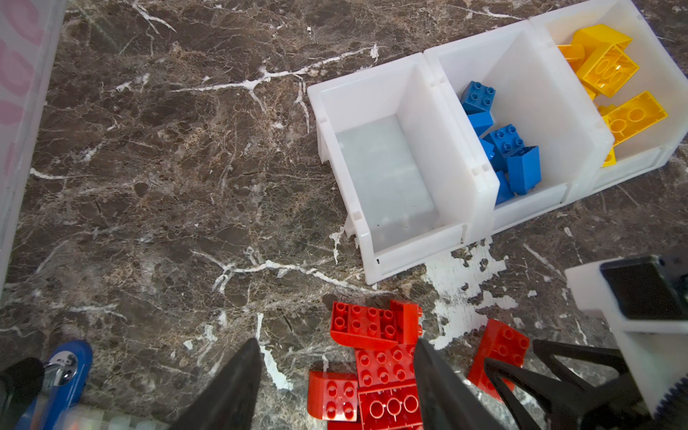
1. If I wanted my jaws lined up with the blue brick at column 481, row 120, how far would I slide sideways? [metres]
Right 0.164 m.
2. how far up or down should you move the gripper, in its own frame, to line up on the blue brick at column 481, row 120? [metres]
Up 0.054 m.
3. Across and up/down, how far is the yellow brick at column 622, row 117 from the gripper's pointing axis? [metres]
Right 0.307 m / up 0.059 m.
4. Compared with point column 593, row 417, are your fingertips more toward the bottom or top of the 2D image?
Top.
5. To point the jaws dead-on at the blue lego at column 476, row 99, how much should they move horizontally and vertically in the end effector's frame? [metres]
Right 0.169 m / up 0.073 m.
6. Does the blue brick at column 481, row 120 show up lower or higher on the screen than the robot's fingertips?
Higher.
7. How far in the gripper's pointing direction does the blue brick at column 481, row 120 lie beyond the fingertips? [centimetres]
Approximately 22.5 cm.
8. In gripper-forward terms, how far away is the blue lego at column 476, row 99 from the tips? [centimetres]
Approximately 25.3 cm.
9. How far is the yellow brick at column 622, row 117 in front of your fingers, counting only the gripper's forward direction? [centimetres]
Approximately 21.1 cm.
